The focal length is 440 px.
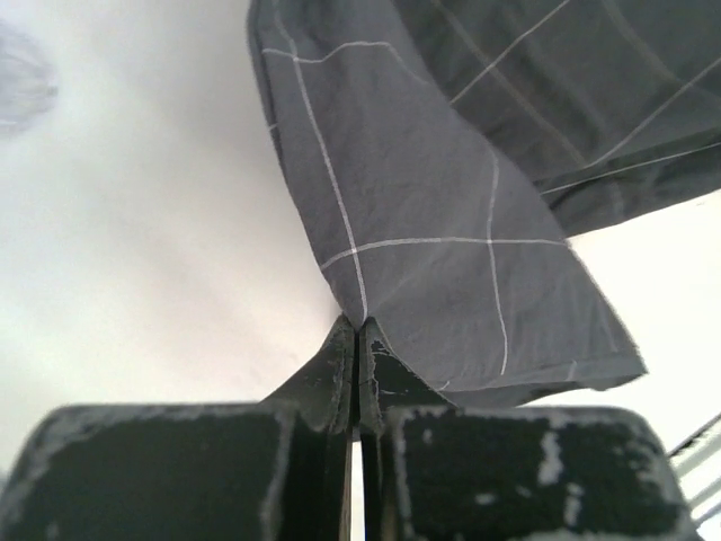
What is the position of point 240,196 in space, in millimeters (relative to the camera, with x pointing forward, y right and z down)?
(315, -89, -54)

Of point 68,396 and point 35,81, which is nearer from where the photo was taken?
point 35,81

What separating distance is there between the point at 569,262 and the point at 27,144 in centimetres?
38.0

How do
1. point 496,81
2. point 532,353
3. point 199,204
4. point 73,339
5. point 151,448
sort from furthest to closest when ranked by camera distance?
point 73,339 → point 199,204 → point 496,81 → point 532,353 → point 151,448

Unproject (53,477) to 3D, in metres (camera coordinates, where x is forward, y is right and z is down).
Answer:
(0.031, -0.022, 0.015)

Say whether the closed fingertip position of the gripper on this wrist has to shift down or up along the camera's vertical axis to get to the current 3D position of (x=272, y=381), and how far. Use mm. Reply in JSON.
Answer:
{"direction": "down", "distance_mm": 67}

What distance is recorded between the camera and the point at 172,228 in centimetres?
32.0

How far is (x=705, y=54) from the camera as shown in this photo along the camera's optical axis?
289 millimetres

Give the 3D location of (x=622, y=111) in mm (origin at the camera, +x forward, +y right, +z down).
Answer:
(294, 175, -108)

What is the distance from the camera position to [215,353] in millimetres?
336

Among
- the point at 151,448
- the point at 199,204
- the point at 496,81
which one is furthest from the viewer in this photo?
the point at 199,204

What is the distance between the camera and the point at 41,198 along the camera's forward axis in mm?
319

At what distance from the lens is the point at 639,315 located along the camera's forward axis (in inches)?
12.65

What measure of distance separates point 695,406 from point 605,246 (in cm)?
14.7

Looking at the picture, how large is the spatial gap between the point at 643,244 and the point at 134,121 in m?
0.374

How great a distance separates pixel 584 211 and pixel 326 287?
7.54 inches

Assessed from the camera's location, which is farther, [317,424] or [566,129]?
[566,129]

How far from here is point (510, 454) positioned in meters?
0.032

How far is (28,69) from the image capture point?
30.4 cm

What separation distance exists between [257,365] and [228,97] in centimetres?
19.7

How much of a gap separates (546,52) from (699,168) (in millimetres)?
131

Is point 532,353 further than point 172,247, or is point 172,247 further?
point 172,247

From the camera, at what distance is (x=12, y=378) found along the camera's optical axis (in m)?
0.344

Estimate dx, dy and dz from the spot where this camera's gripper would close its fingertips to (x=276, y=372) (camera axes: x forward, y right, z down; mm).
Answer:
(188, -65, 59)

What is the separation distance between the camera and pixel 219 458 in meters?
0.032

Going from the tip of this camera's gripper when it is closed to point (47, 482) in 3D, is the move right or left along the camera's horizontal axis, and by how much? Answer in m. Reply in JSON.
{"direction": "left", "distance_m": 0.020}

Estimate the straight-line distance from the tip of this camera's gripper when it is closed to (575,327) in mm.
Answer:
169
